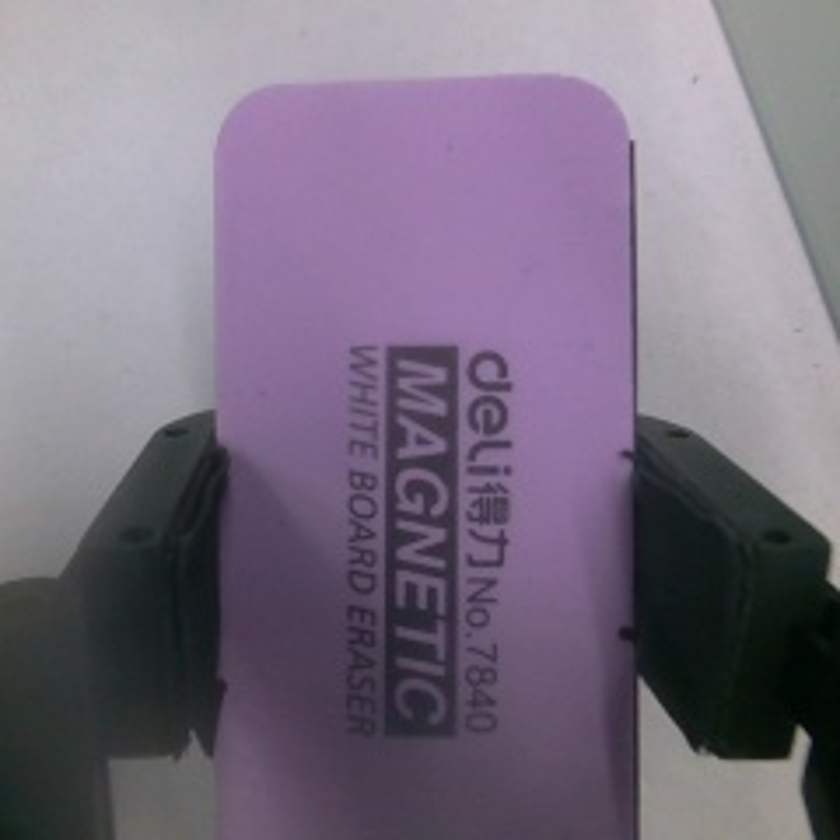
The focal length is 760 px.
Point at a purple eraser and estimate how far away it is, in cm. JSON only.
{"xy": [425, 201], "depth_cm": 8.1}
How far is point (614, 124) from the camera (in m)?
0.081
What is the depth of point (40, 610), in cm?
6.4
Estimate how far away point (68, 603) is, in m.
0.065
